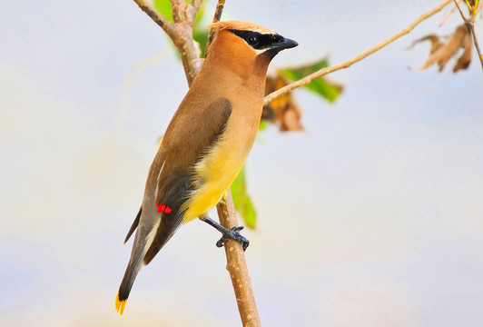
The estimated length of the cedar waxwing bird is 0.155 m.
